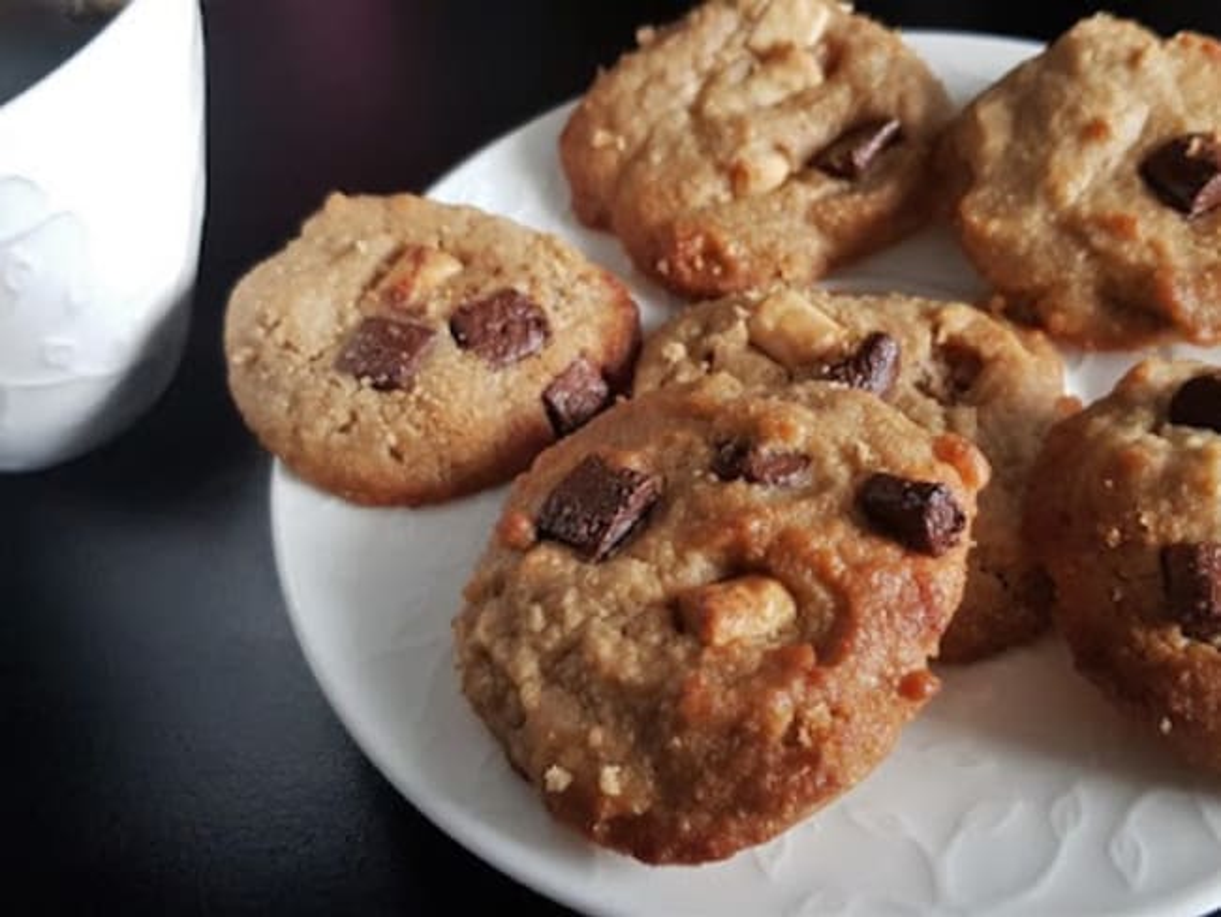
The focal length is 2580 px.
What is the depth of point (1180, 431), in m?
0.34
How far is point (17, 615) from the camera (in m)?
0.40
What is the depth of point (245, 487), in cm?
41.1
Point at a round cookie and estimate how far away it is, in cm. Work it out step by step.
Position in the image: (714, 611)
Endpoints: (508, 754), (966, 442)
Size in the image = sqrt((966 - 508)**2 + (754 - 442)**2) = 554 px
Actual size ~ 7.0 cm
Depth = focal length * actual size / size in the image = 2580 * 7.0 / 554 = 32.6 cm
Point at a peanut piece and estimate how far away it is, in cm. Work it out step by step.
Position in the image: (737, 609)
Endpoints: (679, 615), (795, 602)
Size in the image = sqrt((795 - 679)**2 + (615 - 602)**2) = 117 px
Actual size ~ 1.5 cm
Depth = focal length * actual size / size in the image = 2580 * 1.5 / 117 = 33.1 cm
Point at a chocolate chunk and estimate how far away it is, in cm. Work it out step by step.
Position in the image: (598, 508)
Endpoints: (540, 536), (660, 478)
Size in the image = sqrt((660 - 540)**2 + (536 - 478)**2) = 133 px
Actual size ~ 1.7 cm
Depth = focal length * actual size / size in the image = 2580 * 1.7 / 133 = 33.0 cm
